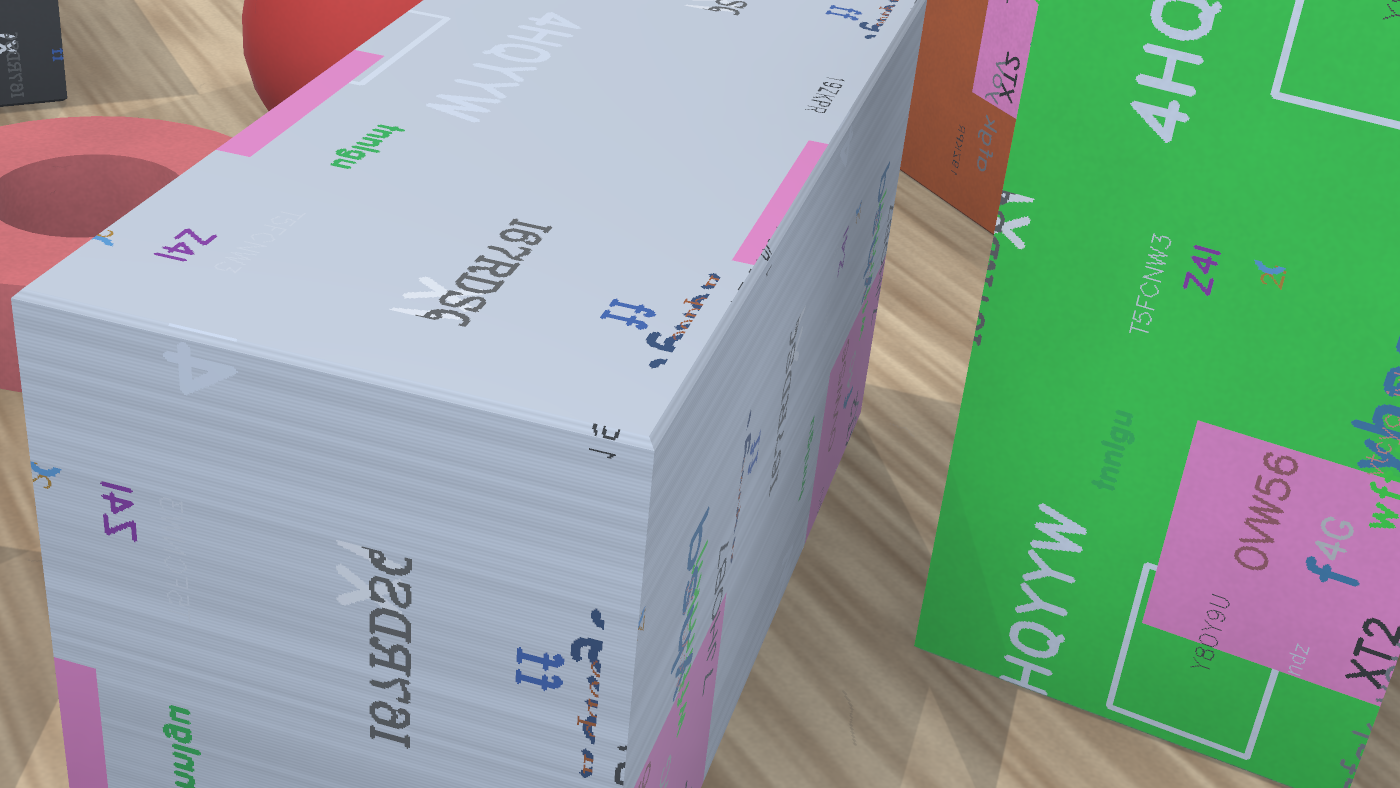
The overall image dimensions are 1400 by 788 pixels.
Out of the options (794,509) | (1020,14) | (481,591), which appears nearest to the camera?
(481,591)

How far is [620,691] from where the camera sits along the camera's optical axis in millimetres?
166

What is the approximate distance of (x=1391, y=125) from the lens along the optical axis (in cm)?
18.9

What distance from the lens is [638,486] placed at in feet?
0.51

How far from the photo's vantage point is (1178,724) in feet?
0.77

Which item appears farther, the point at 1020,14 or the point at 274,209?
the point at 1020,14

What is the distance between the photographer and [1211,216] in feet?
0.66

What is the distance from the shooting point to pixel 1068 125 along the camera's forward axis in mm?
205

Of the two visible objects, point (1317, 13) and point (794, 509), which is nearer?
point (1317, 13)

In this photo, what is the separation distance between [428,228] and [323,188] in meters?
0.01

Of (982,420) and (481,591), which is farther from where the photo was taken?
(982,420)

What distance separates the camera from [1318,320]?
202mm

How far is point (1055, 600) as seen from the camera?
23.4 cm

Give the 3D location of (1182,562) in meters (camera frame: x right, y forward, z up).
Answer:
(0.059, 0.223, -0.021)

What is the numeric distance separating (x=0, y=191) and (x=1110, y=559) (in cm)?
19.3

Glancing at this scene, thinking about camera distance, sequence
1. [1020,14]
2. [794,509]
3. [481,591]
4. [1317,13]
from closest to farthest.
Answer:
[481,591] < [1317,13] < [794,509] < [1020,14]

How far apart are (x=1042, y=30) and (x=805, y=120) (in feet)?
0.10

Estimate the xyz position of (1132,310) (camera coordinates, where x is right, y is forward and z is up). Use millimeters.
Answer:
(50, 211, 10)

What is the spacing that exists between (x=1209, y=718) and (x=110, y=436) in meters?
0.14

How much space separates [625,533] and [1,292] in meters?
0.15

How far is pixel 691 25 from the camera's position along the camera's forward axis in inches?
9.45

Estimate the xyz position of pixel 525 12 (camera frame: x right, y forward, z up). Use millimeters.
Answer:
(-23, 239, 50)

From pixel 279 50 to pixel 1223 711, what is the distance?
203 mm
